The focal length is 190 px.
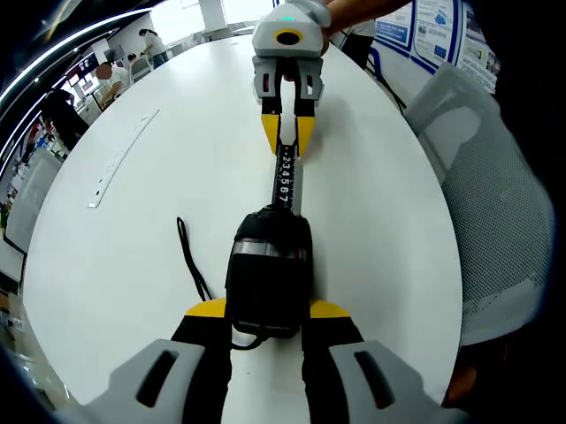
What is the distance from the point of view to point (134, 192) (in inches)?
9.71

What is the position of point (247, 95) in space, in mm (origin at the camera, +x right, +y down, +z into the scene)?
(-61, -264, 346)

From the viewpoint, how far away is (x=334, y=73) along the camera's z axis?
1.301 ft

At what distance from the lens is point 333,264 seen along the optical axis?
0.176 meters

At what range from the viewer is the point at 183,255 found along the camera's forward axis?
192mm

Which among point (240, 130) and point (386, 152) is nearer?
point (386, 152)

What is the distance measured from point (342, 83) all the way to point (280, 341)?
52.2cm

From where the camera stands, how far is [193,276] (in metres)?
0.176

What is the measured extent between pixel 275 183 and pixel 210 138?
0.162 meters

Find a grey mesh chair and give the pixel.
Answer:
(495,203)

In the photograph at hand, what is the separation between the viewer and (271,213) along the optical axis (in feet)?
0.354

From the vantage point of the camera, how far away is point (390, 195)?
8.09 inches

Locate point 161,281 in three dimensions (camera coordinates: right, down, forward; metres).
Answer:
(-0.131, 0.074, 0.178)

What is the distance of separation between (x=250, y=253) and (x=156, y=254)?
16.7 centimetres

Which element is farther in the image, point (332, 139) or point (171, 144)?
point (171, 144)

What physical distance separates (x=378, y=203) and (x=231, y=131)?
249 mm

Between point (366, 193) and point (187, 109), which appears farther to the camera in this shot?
point (187, 109)

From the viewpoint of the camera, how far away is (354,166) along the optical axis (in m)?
0.230
